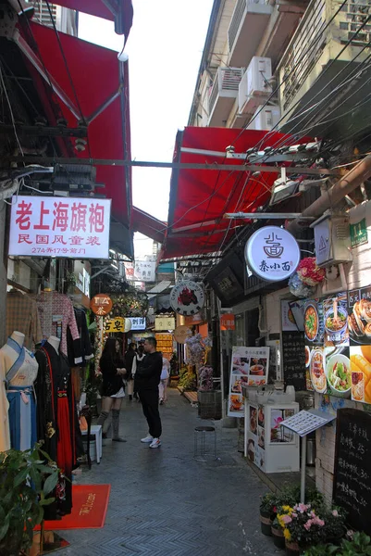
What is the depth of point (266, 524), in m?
4.75
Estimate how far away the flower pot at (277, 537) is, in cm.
447.7
